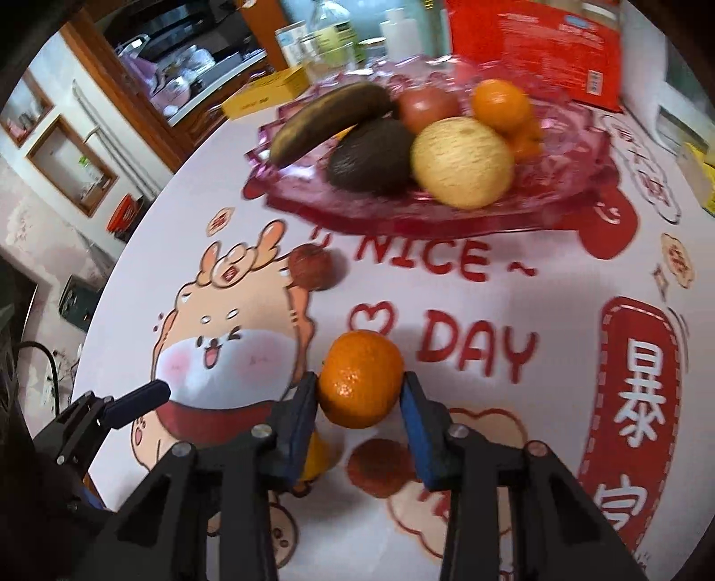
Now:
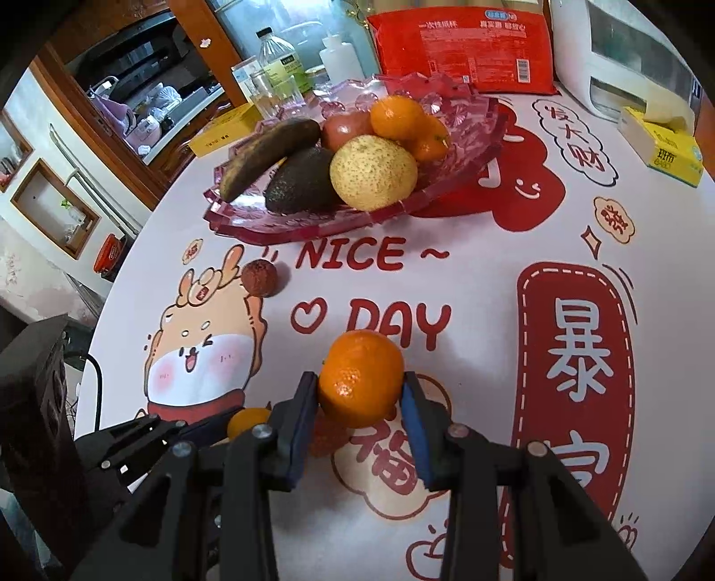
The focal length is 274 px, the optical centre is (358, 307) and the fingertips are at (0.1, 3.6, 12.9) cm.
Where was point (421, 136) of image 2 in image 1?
[519, 132]
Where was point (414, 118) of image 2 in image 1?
[524, 111]
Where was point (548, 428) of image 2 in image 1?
[606, 471]
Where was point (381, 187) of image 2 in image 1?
[482, 183]
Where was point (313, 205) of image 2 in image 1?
[383, 188]
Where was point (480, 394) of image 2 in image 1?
[556, 434]
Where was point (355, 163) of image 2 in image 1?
[456, 147]
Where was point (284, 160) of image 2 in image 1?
[352, 128]
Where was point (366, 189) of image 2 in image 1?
[464, 181]
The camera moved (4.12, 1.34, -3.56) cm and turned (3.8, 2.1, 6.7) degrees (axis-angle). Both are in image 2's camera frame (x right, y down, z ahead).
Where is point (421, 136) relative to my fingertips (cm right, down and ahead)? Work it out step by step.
In image 1: (519, 132)
Lens distortion: too large to triangulate
Estimated depth ≈ 18.1 cm
Right of the camera ≈ 4.9 cm
Down from the camera ≈ -13.5 cm
Offset = (right, down, depth) - fingertips = (4.9, -13.5, 18.1) - (0.1, 3.6, 12.9) = (4.8, -17.1, 5.2) cm
Would closing now pinch that exact spot? no
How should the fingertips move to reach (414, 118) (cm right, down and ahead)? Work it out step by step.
In image 1: (524, 111)
Lens distortion: too large to triangulate
Estimated depth ≈ 15.5 cm
Right of the camera ≈ 3.9 cm
Down from the camera ≈ -13.2 cm
Offset = (right, down, depth) - fingertips = (3.9, -13.2, 15.5) - (0.1, 3.6, 12.9) = (3.8, -16.8, 2.6) cm
Would closing now pinch that exact spot? no
